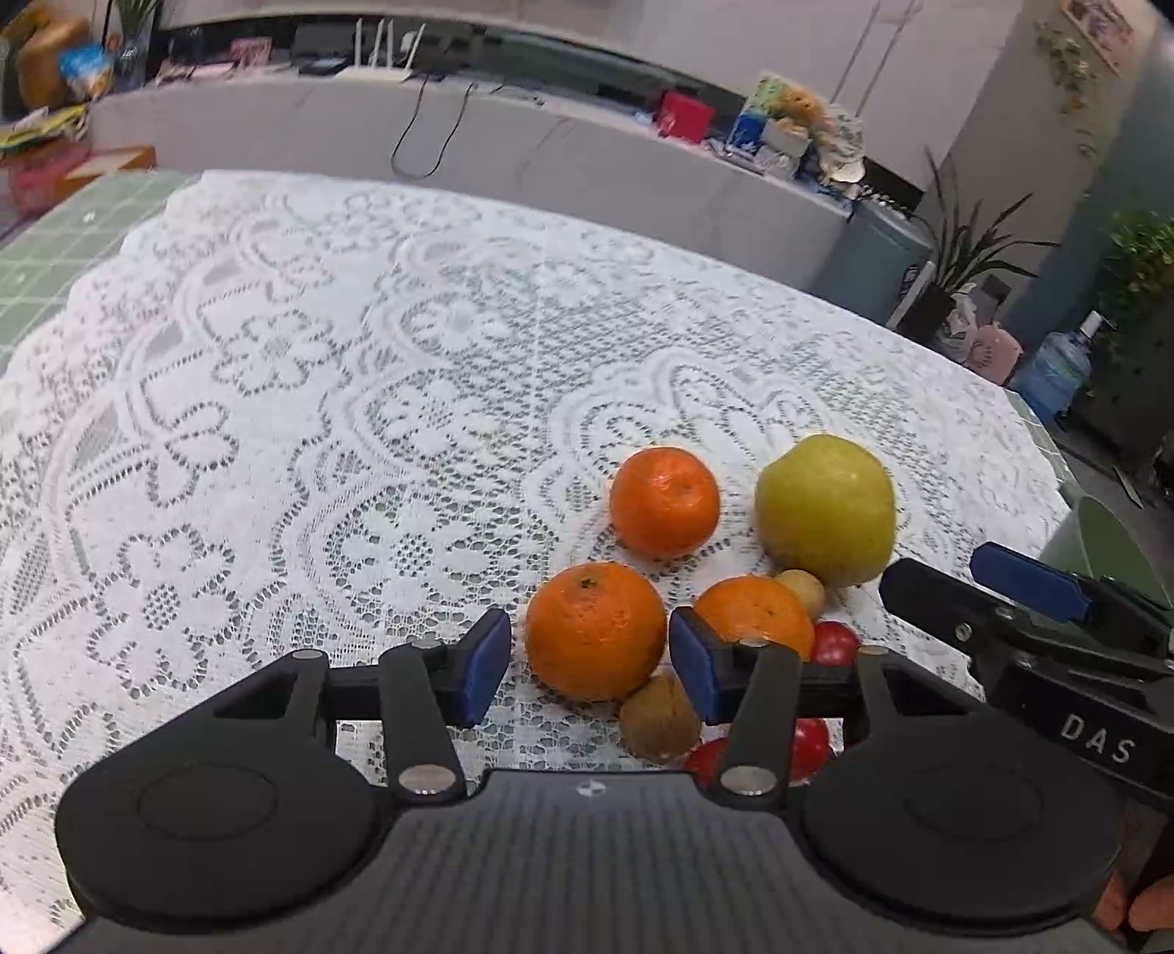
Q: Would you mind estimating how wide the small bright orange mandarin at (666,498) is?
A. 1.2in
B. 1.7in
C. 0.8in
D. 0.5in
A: B
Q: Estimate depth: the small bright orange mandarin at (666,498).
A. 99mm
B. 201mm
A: B
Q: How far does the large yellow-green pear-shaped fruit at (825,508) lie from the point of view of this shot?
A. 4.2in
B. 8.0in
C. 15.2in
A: B
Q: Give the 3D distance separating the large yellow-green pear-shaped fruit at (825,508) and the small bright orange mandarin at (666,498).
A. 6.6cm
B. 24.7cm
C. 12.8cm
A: A
